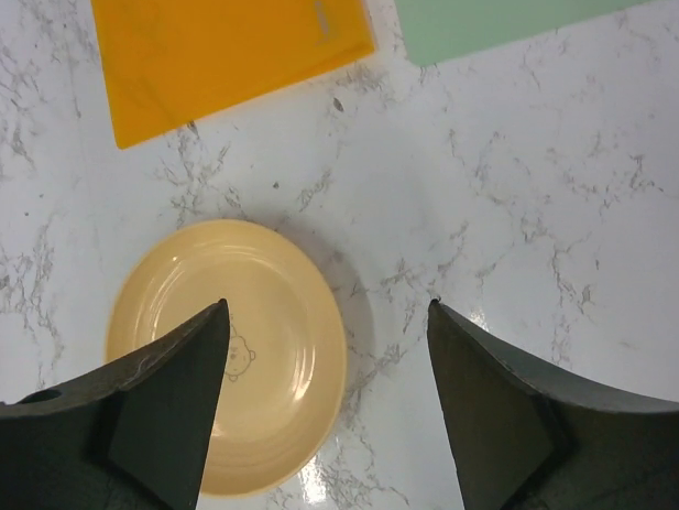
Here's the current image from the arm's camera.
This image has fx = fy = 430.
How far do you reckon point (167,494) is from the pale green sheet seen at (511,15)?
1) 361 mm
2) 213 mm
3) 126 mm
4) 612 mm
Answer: 1
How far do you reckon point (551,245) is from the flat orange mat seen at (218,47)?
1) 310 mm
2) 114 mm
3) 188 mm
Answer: 1
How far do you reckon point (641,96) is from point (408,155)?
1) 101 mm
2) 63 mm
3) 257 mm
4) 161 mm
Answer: 4
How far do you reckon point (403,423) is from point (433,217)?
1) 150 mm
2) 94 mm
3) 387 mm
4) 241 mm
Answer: 1
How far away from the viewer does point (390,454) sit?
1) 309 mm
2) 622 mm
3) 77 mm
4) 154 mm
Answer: 1
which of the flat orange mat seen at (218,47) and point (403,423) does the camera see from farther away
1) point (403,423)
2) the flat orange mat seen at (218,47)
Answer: 2
